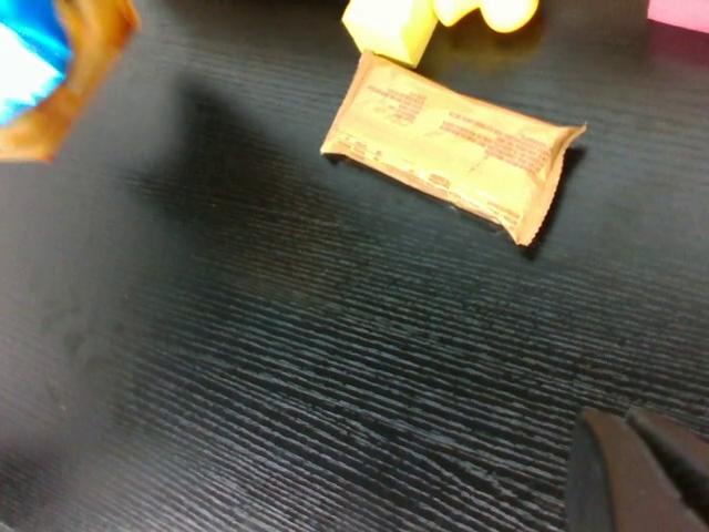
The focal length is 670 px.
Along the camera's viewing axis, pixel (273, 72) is 41 centimeters out.
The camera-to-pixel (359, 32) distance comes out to 38 centimeters.
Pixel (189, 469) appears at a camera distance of 37 centimeters.
